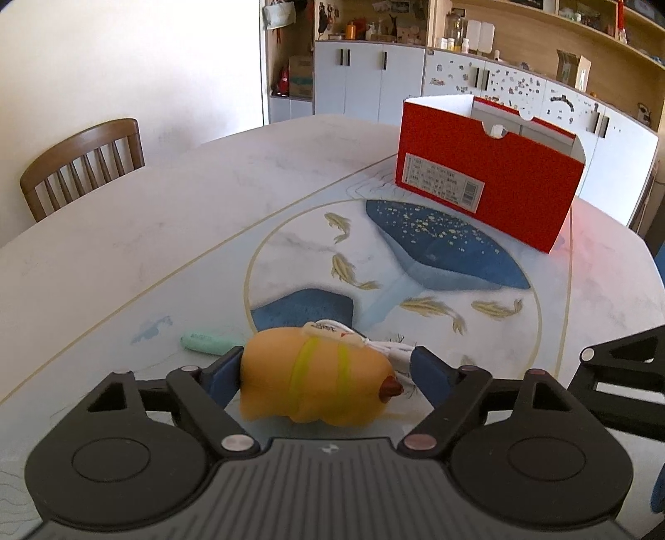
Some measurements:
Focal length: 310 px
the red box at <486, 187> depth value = 11.4 in
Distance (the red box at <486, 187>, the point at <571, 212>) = 8.6 in
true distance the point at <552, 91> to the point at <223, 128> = 71.1 in
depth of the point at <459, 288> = 9.3 in
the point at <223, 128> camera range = 44.8 in
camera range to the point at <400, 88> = 73.9 in
